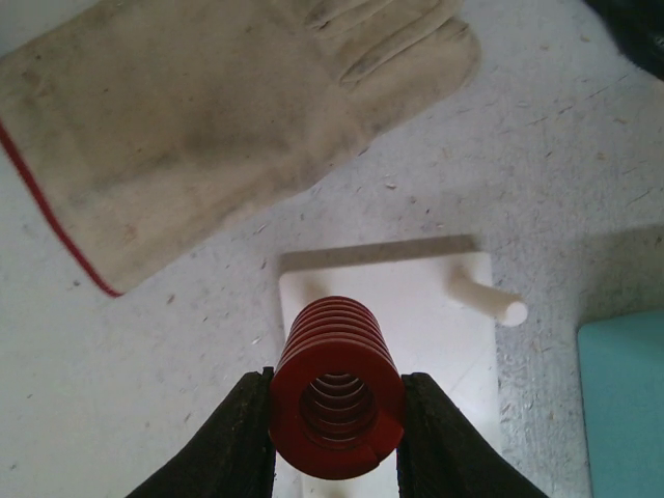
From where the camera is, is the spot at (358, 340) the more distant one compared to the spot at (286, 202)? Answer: no
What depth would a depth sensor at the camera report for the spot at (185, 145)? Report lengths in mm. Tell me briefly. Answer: Relative to the camera, the spot at (185, 145) sits at a depth of 203mm.
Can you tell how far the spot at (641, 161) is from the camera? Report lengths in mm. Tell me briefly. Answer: The camera sees the spot at (641, 161) at a depth of 249mm.
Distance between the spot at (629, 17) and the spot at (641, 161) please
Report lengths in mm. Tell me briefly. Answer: A string stretched from the spot at (629, 17) to the spot at (641, 161) would measure 83mm.
